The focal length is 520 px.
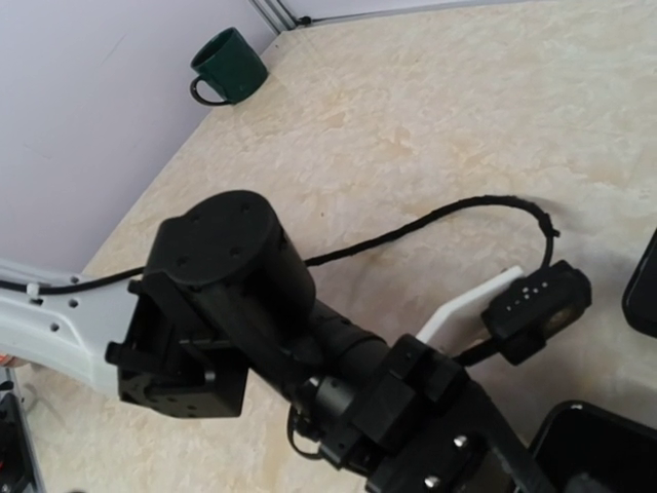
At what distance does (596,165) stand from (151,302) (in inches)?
11.98

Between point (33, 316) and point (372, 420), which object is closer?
point (372, 420)

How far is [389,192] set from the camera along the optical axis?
0.445m

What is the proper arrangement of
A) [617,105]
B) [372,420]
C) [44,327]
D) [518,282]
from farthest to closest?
[617,105] > [44,327] > [518,282] > [372,420]

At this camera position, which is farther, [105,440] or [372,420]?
[105,440]

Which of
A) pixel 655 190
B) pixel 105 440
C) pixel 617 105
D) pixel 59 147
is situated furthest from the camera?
pixel 59 147

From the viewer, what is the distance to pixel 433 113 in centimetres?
47.5

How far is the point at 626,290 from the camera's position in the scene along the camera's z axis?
26.1 cm

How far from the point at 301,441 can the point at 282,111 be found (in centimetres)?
44.9

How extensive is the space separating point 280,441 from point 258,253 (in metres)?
0.193

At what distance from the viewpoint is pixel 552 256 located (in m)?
0.315

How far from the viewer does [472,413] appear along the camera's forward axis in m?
0.205

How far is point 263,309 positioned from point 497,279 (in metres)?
0.112

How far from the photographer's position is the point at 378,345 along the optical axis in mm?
256

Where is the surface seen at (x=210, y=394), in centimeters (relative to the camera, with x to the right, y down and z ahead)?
(-6.1, 8.0, 27.3)

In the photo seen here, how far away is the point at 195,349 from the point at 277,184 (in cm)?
32.4

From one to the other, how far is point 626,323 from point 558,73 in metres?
0.239

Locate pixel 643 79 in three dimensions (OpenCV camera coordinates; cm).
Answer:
(24.1, -12.6, 34.8)

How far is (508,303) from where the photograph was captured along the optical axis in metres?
0.238

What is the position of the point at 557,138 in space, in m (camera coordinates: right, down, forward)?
(0.175, -0.081, 0.368)

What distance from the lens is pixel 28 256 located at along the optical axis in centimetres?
74.7

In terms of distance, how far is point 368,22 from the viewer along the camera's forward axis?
686 mm

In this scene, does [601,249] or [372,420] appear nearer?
[372,420]
